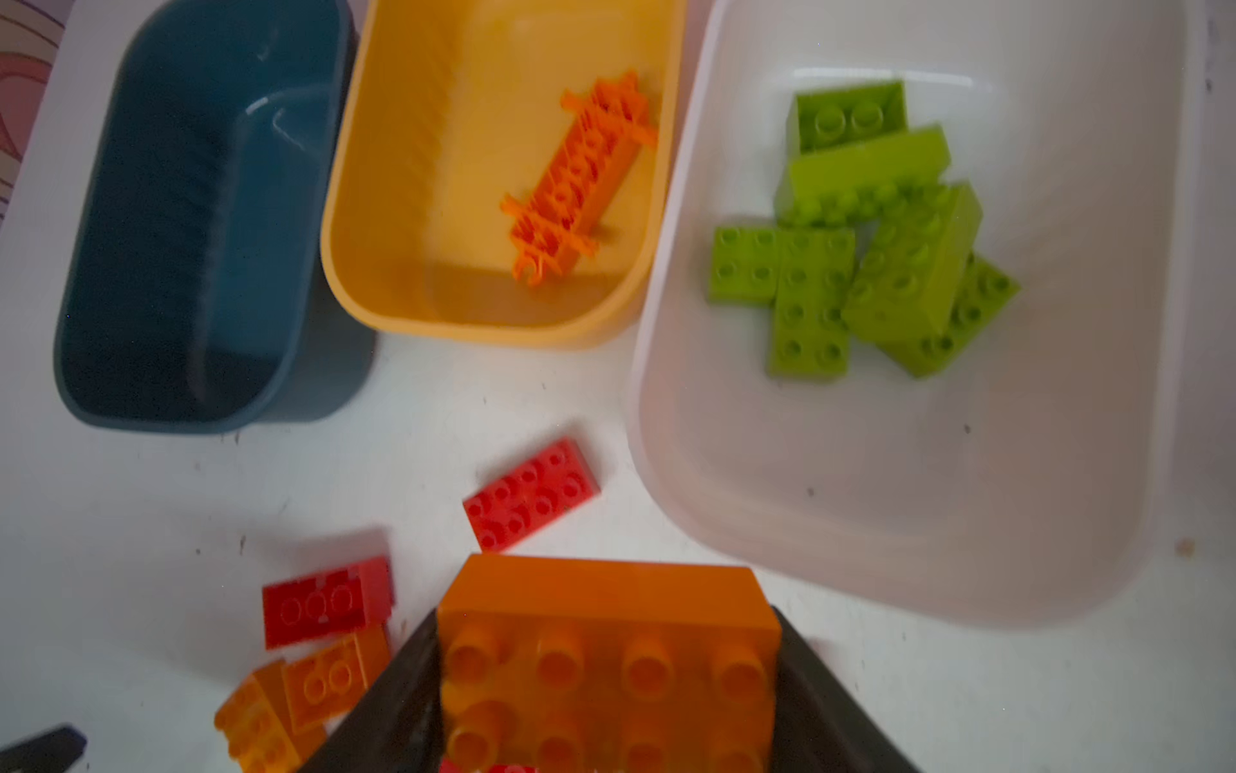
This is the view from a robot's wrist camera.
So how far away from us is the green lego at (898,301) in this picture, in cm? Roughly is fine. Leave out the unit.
17
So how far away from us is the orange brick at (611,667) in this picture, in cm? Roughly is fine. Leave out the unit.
8
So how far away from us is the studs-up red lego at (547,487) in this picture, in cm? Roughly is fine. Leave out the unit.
22
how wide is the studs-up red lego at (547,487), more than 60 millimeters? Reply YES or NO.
NO
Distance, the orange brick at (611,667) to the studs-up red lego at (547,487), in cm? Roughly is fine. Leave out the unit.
14
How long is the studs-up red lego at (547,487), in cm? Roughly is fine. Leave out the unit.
7
